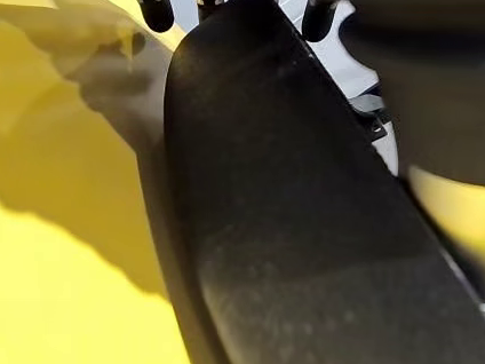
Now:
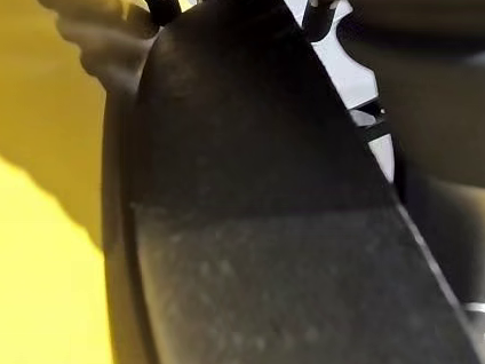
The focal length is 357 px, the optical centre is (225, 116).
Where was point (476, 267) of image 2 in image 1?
on the gripper
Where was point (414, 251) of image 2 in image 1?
on the gripper
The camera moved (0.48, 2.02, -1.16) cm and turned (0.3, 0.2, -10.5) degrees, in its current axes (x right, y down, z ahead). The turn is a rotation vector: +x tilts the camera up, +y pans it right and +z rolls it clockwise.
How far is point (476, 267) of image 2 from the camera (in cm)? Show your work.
Match in image 1: it moves with the camera, so can't triangulate
Estimated depth ≈ 6.9 cm
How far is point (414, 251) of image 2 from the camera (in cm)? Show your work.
Match in image 1: it moves with the camera, so can't triangulate
Estimated depth ≈ 5.5 cm
